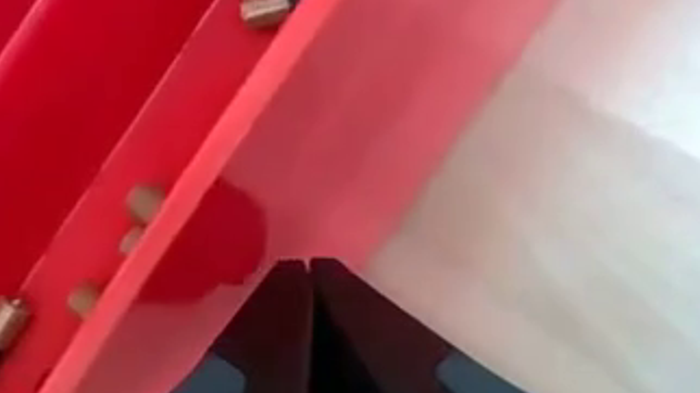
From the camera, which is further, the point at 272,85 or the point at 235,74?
the point at 235,74

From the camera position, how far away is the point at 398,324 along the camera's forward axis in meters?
0.09

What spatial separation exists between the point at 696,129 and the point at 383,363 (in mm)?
114

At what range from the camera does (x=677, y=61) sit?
0.540 feet

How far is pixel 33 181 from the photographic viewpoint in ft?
0.57

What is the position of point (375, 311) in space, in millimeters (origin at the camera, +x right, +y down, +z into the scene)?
(3, 14, 90)

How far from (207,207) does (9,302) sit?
4.59 inches

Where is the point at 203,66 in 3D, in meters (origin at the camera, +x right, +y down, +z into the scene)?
(-0.040, -0.035, 0.187)

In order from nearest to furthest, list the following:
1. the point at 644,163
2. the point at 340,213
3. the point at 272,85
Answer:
the point at 272,85, the point at 340,213, the point at 644,163

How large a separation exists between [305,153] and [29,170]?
0.09 m

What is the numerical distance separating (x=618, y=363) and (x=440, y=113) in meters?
0.06

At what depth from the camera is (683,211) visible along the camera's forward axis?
0.520ft

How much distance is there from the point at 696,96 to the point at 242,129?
11.1cm

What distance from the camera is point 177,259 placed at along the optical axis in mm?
100

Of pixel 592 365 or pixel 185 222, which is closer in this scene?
pixel 185 222

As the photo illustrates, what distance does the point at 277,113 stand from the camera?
10.0cm

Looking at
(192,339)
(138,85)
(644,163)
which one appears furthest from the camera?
(138,85)

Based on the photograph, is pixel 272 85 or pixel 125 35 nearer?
pixel 272 85

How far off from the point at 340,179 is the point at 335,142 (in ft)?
0.04

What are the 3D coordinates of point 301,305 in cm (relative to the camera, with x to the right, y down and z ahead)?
(-0.7, 1.4, 9.1)

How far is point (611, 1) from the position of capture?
171mm

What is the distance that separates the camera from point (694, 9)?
166mm

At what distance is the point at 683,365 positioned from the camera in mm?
153
